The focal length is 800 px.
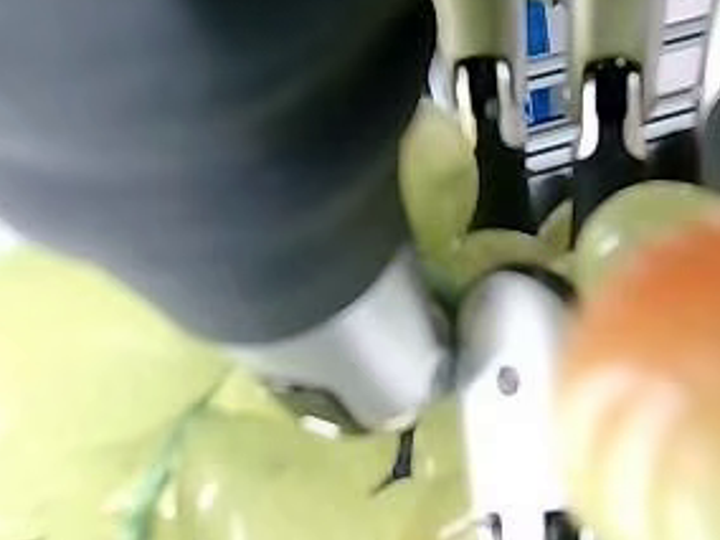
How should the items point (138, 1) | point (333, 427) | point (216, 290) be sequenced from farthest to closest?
point (333, 427), point (216, 290), point (138, 1)

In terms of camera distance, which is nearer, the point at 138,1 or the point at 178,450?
the point at 138,1

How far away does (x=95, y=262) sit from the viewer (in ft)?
0.24

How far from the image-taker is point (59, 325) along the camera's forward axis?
10.1cm

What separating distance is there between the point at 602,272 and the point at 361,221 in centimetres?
3.6

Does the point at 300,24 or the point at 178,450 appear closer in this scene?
the point at 300,24

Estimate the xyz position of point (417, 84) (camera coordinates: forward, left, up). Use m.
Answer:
(0.068, -0.005, 0.016)

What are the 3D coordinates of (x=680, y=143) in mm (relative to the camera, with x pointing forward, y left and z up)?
(145, -61, 24)

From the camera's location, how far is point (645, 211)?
0.326 ft

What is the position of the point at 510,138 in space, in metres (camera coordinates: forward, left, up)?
(0.149, -0.028, 0.025)

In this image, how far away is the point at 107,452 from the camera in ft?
0.36

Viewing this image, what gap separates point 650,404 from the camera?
60mm

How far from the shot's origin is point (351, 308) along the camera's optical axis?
3.11 inches

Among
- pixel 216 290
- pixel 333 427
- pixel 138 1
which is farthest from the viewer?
pixel 333 427

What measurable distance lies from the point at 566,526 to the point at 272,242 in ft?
0.16

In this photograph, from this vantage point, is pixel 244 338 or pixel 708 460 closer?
pixel 708 460

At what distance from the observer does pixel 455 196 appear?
133mm

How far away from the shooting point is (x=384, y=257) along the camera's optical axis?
7.7 cm

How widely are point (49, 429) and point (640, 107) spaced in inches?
4.27

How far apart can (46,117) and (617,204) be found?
71 mm

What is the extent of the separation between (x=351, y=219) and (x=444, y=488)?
6.0 cm

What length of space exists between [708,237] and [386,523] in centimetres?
6.9

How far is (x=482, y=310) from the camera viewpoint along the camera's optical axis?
0.302 ft
